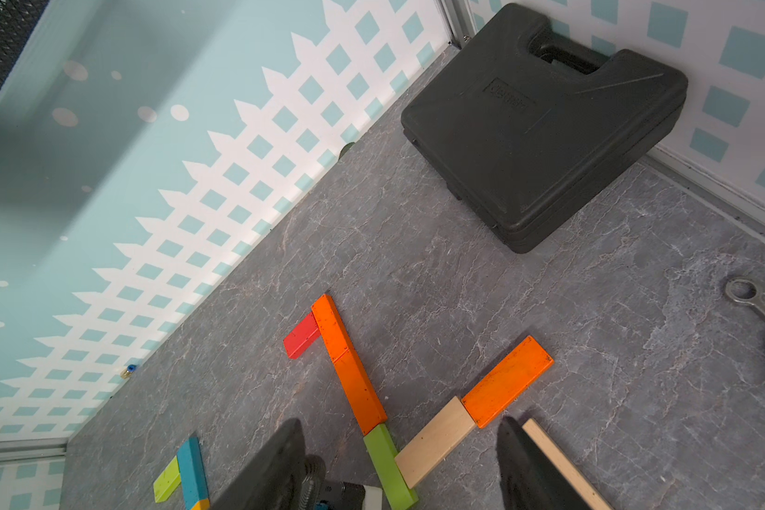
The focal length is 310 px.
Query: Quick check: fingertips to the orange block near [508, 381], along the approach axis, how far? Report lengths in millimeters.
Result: About 152 mm.
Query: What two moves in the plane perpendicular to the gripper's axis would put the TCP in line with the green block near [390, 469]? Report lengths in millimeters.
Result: You'd move 13 mm left and 231 mm down.
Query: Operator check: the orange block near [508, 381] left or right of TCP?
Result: Right, I think.
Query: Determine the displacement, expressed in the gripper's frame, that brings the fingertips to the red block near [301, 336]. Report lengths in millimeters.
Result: Shift 142 mm left, 190 mm down and 286 mm forward.
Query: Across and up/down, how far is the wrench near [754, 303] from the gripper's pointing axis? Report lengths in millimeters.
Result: To center the wrench near [754, 303] on the tool axis, the gripper moves 261 mm right and 40 mm down.
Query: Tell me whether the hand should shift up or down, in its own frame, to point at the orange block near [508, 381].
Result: Move the gripper down.
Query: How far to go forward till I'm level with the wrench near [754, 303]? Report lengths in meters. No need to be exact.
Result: That'd be 0.13 m.
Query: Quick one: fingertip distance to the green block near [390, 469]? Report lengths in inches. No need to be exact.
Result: Something like 11 in.
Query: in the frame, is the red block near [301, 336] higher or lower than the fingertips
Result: The red block near [301, 336] is higher in the frame.
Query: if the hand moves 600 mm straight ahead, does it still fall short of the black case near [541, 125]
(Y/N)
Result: N
